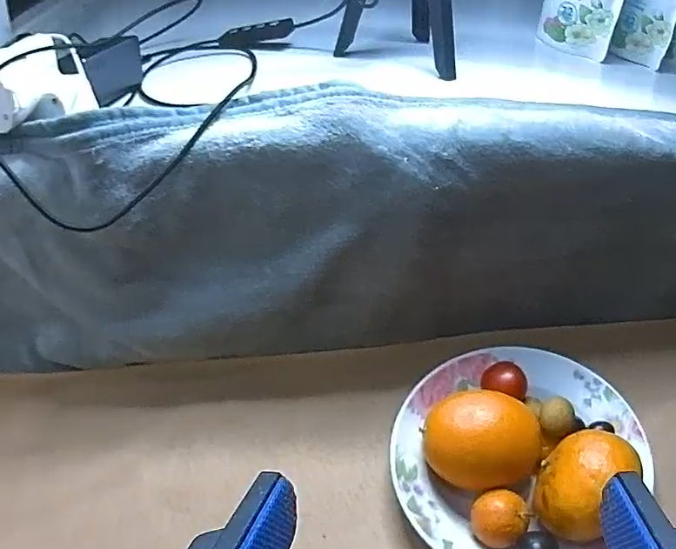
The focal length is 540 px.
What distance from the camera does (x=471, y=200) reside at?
0.318 metres

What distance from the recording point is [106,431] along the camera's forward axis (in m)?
0.378

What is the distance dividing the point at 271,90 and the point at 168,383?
0.232m

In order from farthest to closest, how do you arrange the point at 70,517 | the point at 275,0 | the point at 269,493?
1. the point at 275,0
2. the point at 70,517
3. the point at 269,493

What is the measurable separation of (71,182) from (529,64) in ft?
1.171

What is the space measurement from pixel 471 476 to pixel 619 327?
210 millimetres

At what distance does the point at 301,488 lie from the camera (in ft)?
1.118

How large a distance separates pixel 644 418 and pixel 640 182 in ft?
0.603

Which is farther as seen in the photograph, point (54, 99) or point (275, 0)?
point (275, 0)

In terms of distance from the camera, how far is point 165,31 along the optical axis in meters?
0.495

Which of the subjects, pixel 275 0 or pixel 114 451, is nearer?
pixel 114 451

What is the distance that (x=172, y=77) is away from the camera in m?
0.399

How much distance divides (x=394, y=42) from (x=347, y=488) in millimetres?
363

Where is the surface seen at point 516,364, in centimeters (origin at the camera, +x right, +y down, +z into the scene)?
(12.4, 6.3, 35.5)

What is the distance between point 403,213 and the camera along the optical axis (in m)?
0.317

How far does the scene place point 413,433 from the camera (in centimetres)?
34.1

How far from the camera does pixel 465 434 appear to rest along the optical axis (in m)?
0.299

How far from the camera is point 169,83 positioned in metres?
0.389

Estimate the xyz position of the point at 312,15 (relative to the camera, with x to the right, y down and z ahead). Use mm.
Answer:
(-37, -271, 518)

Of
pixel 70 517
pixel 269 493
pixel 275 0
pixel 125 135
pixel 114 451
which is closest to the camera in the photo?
pixel 269 493

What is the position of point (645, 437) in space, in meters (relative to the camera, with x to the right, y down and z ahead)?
(0.210, 0.111, 0.314)

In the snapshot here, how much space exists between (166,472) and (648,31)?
558 millimetres

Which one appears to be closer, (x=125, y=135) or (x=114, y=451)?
(x=125, y=135)
